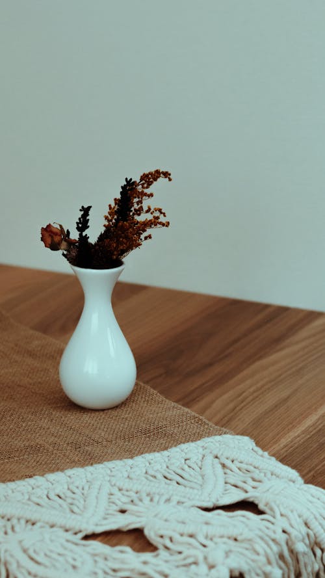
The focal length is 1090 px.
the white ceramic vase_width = 6.4 cm
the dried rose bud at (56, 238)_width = 2.6 cm
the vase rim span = 5.2 cm
